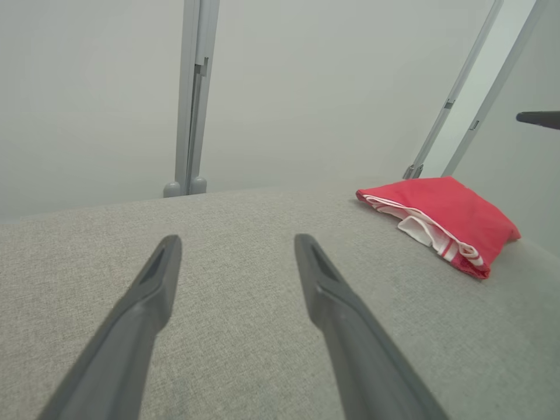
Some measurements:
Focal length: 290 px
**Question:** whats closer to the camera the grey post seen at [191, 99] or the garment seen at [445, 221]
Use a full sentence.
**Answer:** Of the grey post seen at [191, 99] and the garment seen at [445, 221], the shallower in depth is the garment.

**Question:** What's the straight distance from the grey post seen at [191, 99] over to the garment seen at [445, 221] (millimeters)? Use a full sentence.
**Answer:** The straight-line distance between the grey post seen at [191, 99] and the garment seen at [445, 221] is 501 mm.

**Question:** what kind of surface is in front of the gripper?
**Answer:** it's a flat, greyish-beige surface with a fine speckled texture.

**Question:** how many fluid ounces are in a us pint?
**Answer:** 16 fluid ounces

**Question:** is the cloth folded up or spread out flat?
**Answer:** folded up

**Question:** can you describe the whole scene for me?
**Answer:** two dark gripper fingers reach in from the bottom over a mostly bare, speckled surface. a red cloth with some white along its edge sits off to the right. behind it are pale panels with grey metal posts, and the tip of something dark pokes in at the right edge.

